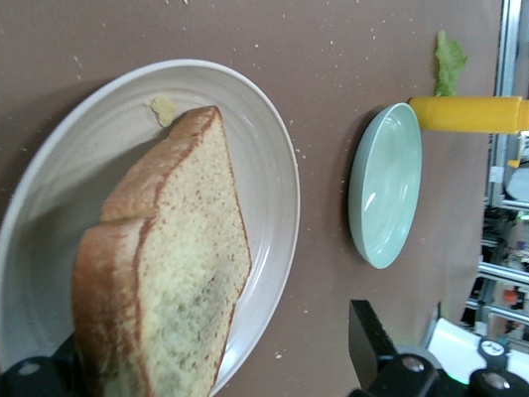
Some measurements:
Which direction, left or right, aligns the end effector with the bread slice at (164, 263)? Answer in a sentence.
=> Relative to the end effector, the bread slice at (164, 263) falls on the left.
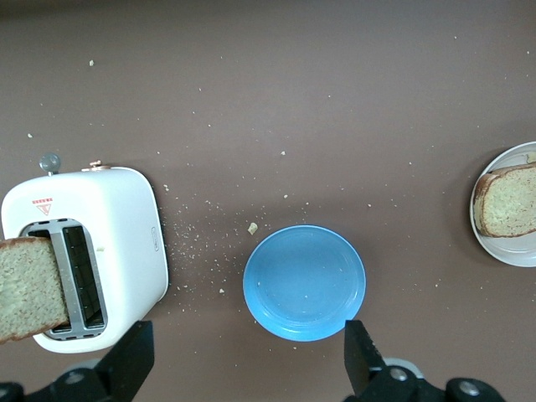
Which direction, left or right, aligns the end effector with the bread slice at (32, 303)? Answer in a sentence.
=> Relative to the end effector, the bread slice at (32, 303) falls on the left.
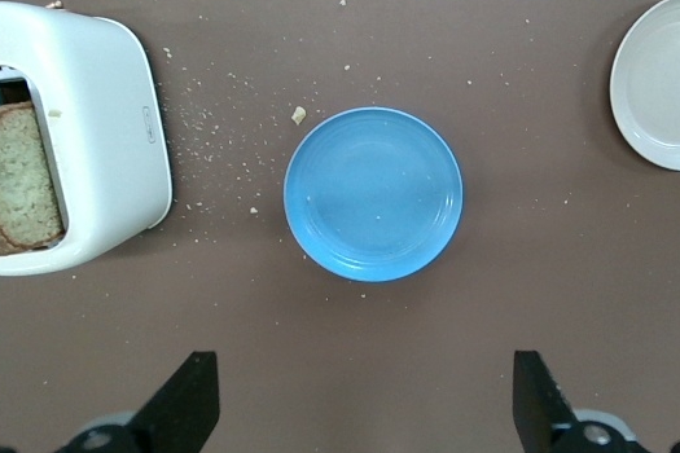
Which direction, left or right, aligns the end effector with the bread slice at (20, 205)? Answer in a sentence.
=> Relative to the end effector, the bread slice at (20, 205) falls on the left.
